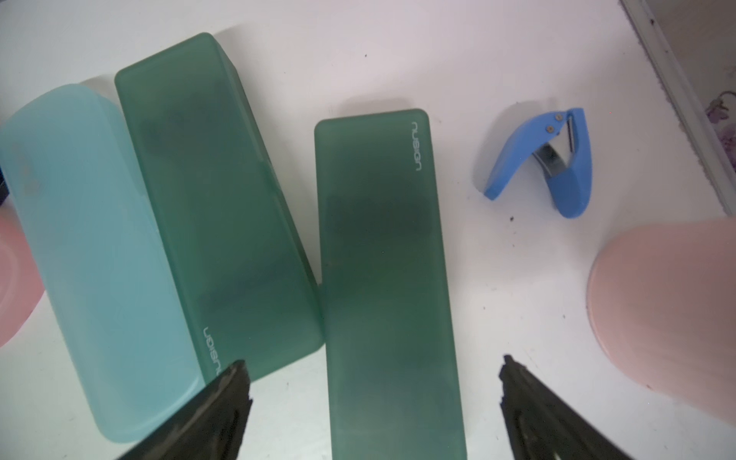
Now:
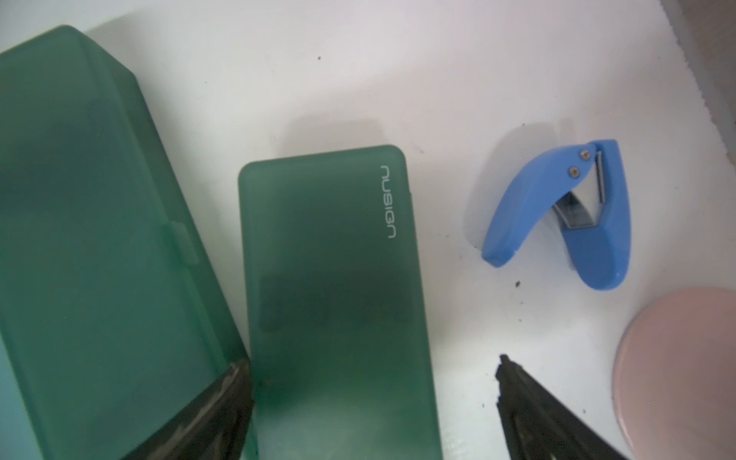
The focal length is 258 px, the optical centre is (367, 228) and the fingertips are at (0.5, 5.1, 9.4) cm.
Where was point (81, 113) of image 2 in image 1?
[210, 90]
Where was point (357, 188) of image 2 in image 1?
[394, 138]
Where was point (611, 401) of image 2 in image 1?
[586, 309]
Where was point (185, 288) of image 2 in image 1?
[276, 205]
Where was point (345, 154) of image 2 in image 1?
[387, 114]
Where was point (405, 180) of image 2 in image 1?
[428, 132]
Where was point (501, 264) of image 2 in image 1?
[495, 196]
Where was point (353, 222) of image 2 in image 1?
[391, 160]
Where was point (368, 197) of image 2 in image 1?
[402, 145]
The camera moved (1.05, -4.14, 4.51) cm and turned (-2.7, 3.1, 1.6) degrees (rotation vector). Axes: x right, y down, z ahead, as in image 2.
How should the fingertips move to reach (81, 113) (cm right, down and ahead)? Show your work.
In image 1: (210, 90)
Lens distortion: small
With the camera's turn undone = (210, 90) rotated by (2.7, -3.1, -1.6) degrees = (181, 73)
Parallax in x = 181 - 81 = 100 px
Pixels from centre = 181 - 367 = -186 px
Depth = (focal length * move right - pixels from centre * move ahead) / parallax = (258 * 1.05 - (-186) * 4.51) / 100 = (270.9 - (-838.86)) / 100 = 1109.76 / 100 = 11.1 cm
Right of the camera: about -12.4 cm
Down from the camera: about -4.6 cm
From the fingertips = (right, down, depth) - fingertips = (-12.4, -4.6, 11.1) - (0.5, 5.1, 9.4) = (-12.9, -9.7, 1.7) cm
If I closed now, would that point be between the fingertips? no
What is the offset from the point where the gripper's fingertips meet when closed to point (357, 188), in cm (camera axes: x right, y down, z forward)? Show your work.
In image 1: (394, 138)
Lens distortion: small, but non-square pixels can throw off triangulation
Depth by eye: about 10.5 cm
Right of the camera = (x - centre x) * depth / focal length = (357 - 367) * 10.5 / 258 = -0.4 cm
Down from the camera = (y - centre y) * depth / focal length = (188 - 228) * 10.5 / 258 = -1.6 cm
From the fingertips = (right, down, depth) - fingertips = (-0.4, -1.6, 10.5) - (0.5, 5.1, 9.4) = (-0.9, -6.7, 1.1) cm
If I closed now, would that point be between the fingertips? no
